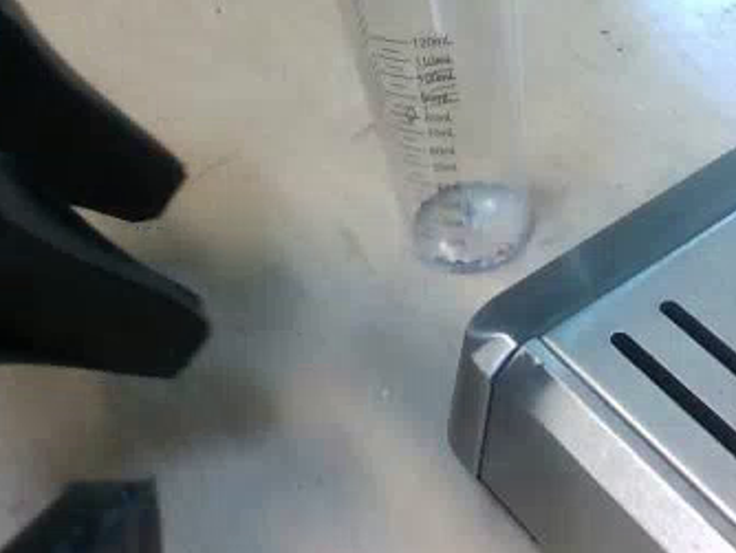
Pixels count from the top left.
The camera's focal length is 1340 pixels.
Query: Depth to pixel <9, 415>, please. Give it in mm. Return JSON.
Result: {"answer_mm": 422}
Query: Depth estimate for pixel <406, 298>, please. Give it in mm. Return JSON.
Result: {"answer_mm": 425}
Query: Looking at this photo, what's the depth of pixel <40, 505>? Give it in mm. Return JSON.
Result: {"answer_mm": 397}
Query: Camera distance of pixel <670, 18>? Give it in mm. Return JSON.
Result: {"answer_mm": 497}
